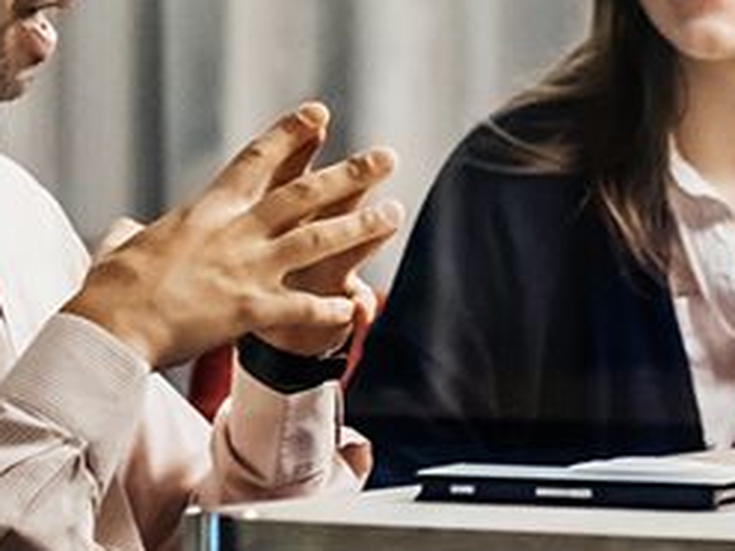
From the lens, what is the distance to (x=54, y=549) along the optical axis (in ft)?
5.97

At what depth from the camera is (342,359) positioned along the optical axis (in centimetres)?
194

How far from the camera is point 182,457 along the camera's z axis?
6.47 feet

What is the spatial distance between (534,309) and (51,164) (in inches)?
15.9

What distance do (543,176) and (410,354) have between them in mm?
171

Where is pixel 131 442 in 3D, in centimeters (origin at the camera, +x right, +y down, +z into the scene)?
(-18, 13, 195)

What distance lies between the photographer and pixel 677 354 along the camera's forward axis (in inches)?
74.7

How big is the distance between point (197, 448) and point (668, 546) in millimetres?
715

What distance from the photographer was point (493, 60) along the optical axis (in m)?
1.94

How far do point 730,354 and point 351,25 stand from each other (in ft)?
1.28

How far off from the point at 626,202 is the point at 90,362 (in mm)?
426

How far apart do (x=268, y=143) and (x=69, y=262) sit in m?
0.18

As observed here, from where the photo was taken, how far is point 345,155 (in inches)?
77.6

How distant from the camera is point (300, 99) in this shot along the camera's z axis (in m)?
1.99

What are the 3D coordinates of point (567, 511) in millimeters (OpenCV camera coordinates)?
(115, 135, 1445)

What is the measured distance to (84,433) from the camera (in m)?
1.82

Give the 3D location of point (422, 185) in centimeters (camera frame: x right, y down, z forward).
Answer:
(4, -7, 195)

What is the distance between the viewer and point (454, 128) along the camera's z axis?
1949 mm
